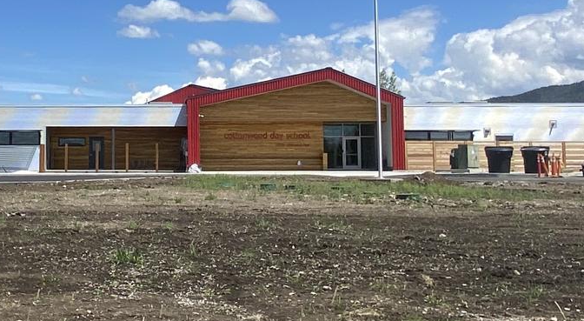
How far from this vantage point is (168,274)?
8007mm

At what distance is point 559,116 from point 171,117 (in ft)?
86.4

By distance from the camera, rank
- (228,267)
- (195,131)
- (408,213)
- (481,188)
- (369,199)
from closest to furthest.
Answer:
(228,267) → (408,213) → (369,199) → (481,188) → (195,131)

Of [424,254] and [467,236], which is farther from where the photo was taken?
[467,236]

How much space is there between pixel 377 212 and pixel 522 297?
8424 millimetres

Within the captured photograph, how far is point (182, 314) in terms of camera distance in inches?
246

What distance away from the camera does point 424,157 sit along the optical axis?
4414cm

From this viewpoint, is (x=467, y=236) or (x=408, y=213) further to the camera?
(x=408, y=213)

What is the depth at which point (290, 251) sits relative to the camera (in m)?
9.61

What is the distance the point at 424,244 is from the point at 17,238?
595cm

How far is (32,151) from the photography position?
141 ft

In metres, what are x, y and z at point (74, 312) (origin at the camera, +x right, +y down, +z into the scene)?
(-1.88, 1.31, 6.17)

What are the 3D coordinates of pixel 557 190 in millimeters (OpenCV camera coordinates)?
(8384, 948, 22906)

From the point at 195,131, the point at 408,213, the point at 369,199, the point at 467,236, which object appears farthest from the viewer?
the point at 195,131

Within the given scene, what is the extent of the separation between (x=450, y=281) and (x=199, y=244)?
3.84 m

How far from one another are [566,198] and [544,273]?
12469mm

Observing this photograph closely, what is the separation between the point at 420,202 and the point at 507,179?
15.3 metres

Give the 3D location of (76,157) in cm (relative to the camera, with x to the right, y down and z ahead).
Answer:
(-1351, -16, 4442)

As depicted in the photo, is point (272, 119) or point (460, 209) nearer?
point (460, 209)

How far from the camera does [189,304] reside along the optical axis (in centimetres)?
665

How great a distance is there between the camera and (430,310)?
6.50 metres

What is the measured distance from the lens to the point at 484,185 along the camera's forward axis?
80.2 ft

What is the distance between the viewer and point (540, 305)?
22.1 feet
